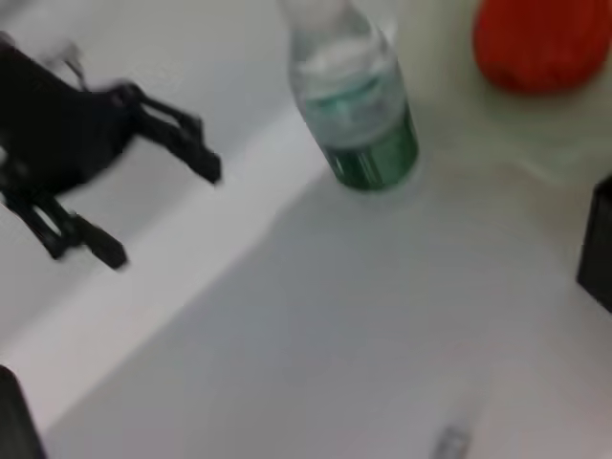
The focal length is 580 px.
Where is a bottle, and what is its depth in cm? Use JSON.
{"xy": [345, 74], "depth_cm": 28.7}
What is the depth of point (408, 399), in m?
0.33
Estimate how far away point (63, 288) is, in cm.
44.3
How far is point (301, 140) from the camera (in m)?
0.44
